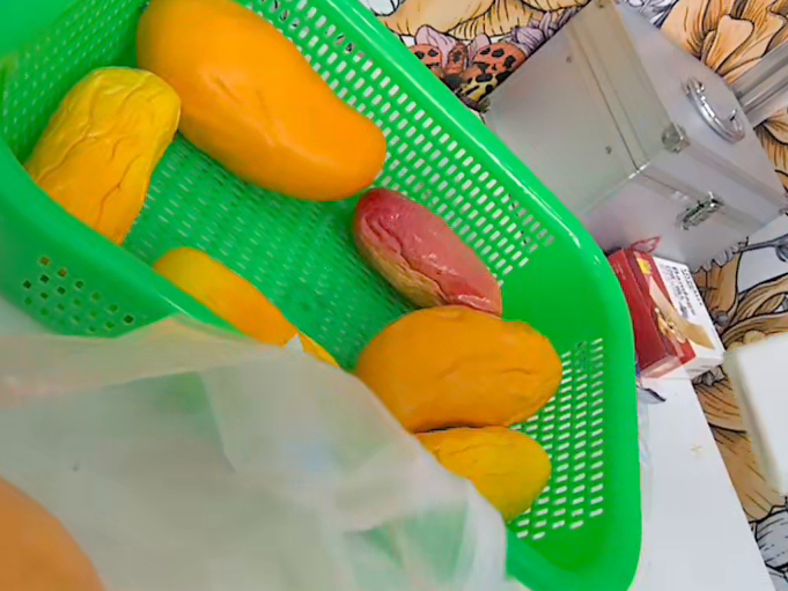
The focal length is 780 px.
width across the mango near 273,125 = 7.5 centimeters
